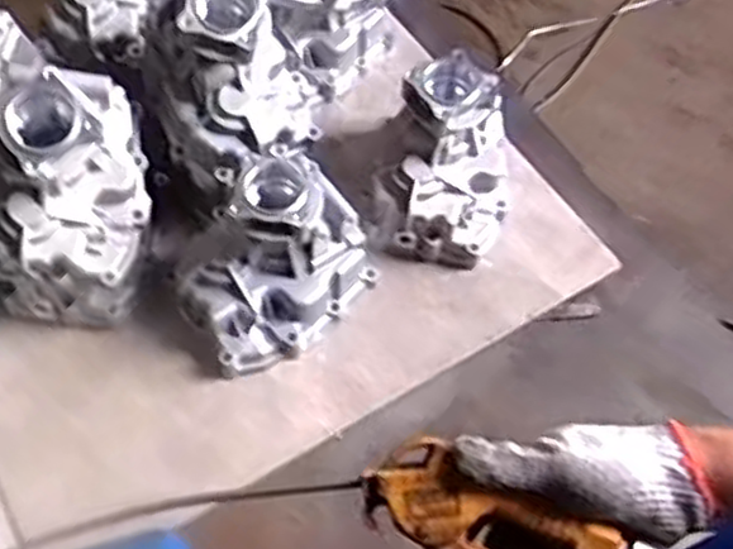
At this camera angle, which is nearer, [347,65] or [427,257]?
[427,257]

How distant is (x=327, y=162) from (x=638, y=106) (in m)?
1.076

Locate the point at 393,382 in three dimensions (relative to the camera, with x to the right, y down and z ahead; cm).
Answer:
(3.2, 13.2, 113.3)

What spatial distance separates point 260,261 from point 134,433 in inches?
9.60

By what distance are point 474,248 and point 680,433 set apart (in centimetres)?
70.9

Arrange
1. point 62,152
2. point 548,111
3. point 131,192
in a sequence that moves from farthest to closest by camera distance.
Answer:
point 548,111 → point 131,192 → point 62,152

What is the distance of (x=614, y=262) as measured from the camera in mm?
1237

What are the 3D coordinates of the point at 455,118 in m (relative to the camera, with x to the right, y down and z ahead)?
(0.108, -0.191, 1.103)

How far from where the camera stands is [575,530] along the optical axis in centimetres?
50.5

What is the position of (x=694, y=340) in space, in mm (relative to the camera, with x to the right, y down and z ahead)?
(420, 84, 1197)

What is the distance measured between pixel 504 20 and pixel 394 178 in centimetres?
110.4

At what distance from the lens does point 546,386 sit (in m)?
1.158

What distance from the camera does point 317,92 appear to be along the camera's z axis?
1325 mm

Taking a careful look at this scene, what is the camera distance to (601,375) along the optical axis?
1.157 metres

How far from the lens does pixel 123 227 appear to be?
1.049m

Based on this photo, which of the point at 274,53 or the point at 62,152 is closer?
the point at 62,152

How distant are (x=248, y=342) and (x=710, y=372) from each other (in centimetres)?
57.9

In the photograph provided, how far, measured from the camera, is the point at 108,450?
1042mm

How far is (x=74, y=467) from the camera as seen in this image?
3.379 ft

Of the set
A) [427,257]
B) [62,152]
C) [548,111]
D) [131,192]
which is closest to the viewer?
[62,152]

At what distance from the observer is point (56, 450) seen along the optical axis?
104.4 centimetres

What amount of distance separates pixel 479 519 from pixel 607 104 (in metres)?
1.608

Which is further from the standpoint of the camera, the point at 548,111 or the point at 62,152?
the point at 548,111
